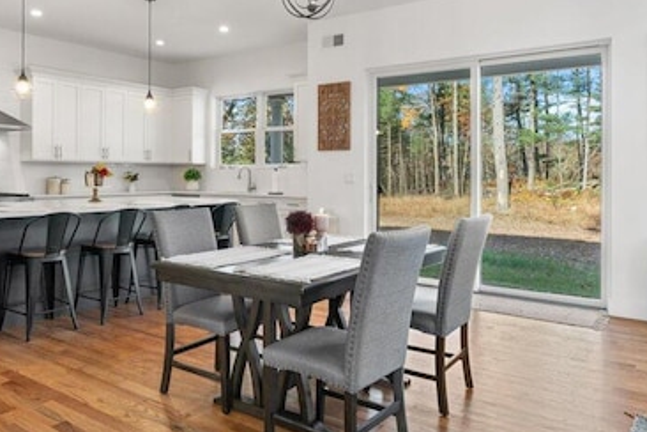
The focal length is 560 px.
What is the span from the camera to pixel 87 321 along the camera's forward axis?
14.7 ft

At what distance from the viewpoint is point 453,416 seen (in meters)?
2.92

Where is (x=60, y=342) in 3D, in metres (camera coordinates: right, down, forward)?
(-1.88, 0.89, 3.94)

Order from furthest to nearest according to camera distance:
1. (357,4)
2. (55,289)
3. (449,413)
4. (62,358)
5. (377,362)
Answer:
(357,4) → (55,289) → (62,358) → (449,413) → (377,362)

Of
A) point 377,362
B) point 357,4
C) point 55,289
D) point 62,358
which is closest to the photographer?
point 377,362

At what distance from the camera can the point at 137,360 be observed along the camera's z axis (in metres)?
3.62

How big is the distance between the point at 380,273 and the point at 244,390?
142 cm

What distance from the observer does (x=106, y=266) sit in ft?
15.6

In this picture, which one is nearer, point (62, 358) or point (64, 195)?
point (62, 358)

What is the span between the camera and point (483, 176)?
556 cm

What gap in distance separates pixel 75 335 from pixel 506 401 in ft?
9.76

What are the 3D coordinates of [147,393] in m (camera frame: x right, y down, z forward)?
(-0.97, 0.96, 3.08)

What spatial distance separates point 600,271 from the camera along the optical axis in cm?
518

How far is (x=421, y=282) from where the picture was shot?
577cm

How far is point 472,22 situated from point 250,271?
388 cm

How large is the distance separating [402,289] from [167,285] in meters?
1.28

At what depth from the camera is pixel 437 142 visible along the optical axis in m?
5.80

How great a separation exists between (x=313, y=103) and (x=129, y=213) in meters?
2.50

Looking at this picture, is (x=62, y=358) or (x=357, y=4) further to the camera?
(x=357, y=4)

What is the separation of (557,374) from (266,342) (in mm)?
1943

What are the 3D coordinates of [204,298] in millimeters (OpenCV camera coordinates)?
(-693, 467, 3223)

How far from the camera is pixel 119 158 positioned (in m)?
7.50

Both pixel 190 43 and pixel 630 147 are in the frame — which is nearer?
pixel 630 147
